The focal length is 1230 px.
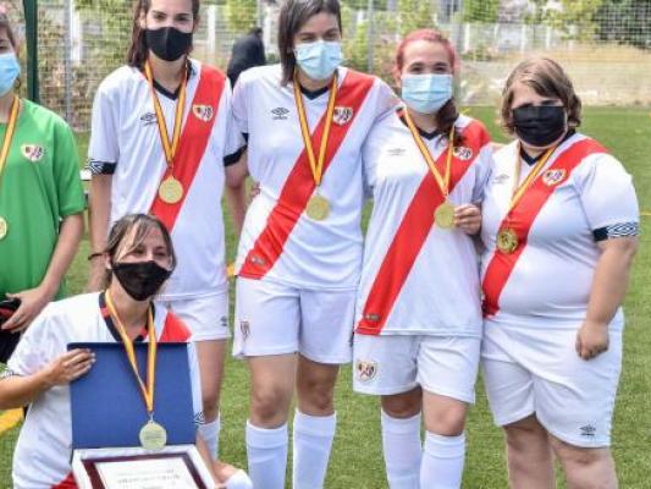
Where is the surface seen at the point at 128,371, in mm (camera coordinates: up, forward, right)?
(-361, 3495, -562)

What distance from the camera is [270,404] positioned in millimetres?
4304

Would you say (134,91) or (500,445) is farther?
(500,445)

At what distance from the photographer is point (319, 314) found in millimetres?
4253

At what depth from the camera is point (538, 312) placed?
387cm

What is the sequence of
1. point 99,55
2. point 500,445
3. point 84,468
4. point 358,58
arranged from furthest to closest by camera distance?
point 358,58 → point 99,55 → point 500,445 → point 84,468

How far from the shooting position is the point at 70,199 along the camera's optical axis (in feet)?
13.6

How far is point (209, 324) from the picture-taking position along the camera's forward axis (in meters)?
4.28

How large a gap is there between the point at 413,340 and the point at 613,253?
2.50 ft

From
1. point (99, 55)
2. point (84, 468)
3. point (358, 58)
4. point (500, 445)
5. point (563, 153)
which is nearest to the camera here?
point (84, 468)

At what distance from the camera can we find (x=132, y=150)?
4.20 m

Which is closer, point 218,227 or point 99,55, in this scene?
point 218,227

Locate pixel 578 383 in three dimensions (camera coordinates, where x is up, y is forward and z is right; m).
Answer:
(-0.43, 3.82, 0.78)

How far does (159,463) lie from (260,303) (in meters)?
1.04

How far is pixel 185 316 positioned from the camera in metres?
4.25

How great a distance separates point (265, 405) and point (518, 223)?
1128 mm

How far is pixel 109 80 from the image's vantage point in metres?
4.24

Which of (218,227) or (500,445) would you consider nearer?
(218,227)

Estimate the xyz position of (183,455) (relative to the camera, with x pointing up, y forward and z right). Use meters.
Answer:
(-0.58, 3.35, -0.39)

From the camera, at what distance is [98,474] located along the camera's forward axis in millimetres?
3220

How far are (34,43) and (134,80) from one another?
5.93 metres

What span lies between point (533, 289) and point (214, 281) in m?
1.13

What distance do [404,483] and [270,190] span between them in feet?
3.71
